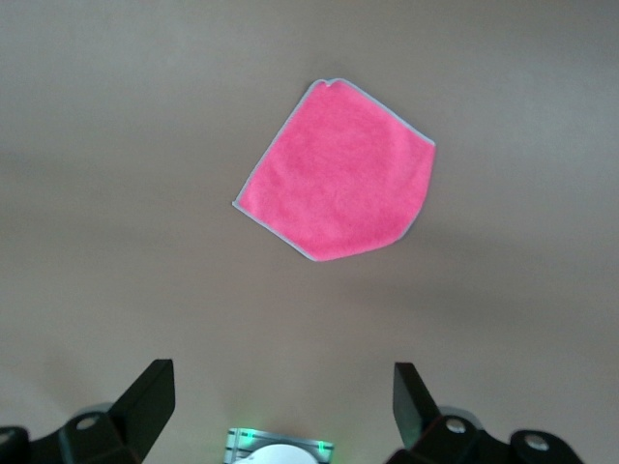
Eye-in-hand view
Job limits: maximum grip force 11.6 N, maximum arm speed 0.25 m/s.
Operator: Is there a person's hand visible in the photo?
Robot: No, there is no hand in view.
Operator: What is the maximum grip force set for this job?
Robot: 11.6 N
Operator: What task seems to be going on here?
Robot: Possibly picking up or folding a pink cloth
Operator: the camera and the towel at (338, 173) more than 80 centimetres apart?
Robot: no
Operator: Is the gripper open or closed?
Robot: The gripper is open, with its two black fingers spread wide apart.
